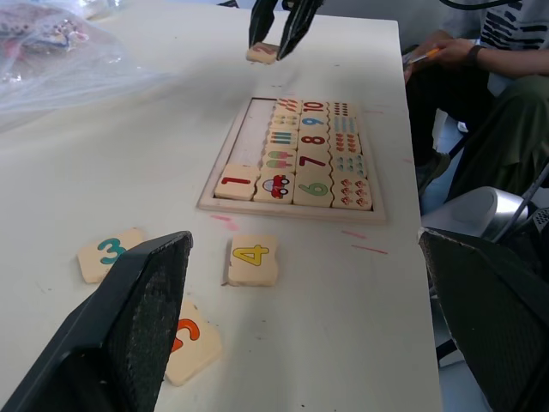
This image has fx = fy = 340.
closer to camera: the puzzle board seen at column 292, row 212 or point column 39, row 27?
The puzzle board seen at column 292, row 212
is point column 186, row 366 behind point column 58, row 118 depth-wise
No
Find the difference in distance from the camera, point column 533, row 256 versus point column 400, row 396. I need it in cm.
About 16.1 centimetres
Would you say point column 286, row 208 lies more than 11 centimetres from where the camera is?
Yes
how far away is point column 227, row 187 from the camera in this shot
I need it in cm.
About 24.8 centimetres
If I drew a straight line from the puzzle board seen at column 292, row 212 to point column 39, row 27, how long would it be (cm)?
About 47.5 centimetres
